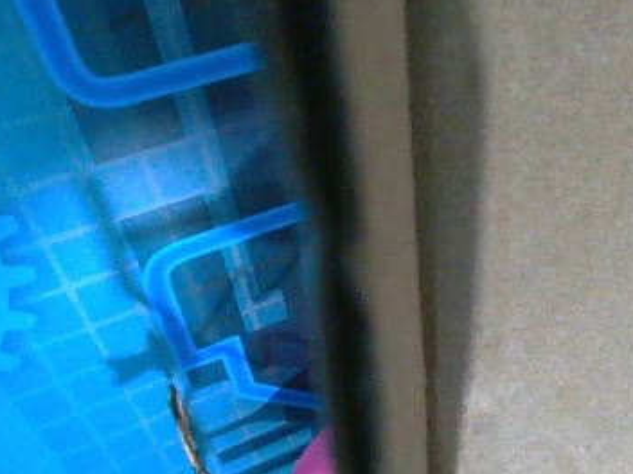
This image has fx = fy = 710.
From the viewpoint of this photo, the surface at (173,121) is 16.6 inches away.
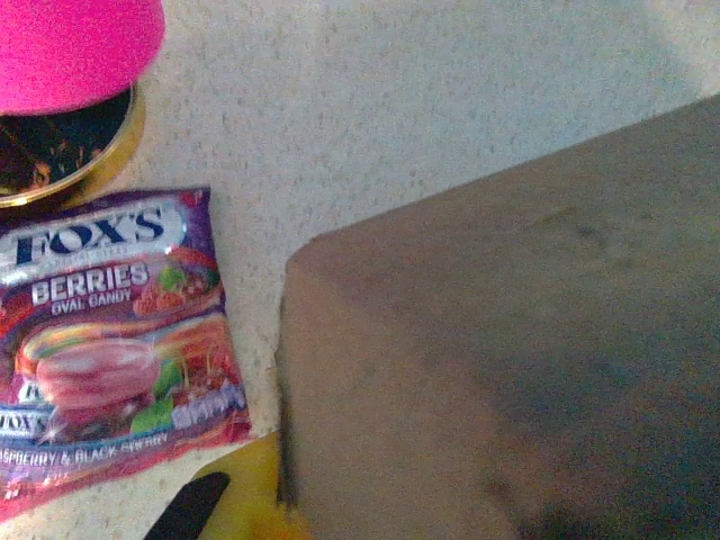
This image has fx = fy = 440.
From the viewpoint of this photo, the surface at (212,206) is 11.1 inches away.
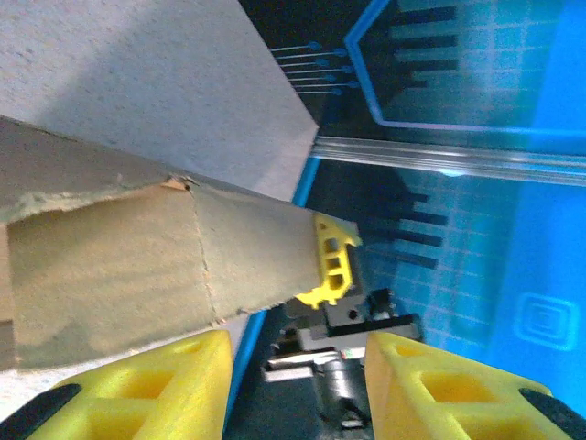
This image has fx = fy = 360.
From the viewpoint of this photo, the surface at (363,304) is 8.7 inches away.
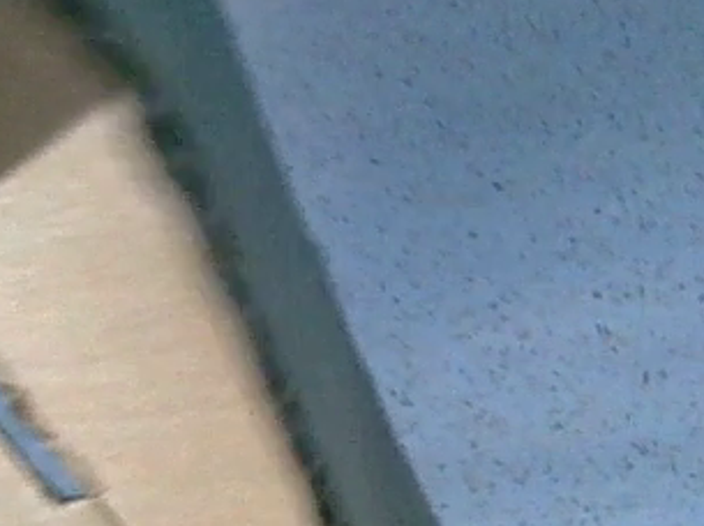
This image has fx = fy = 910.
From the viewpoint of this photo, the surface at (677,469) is 13.3 inches away.
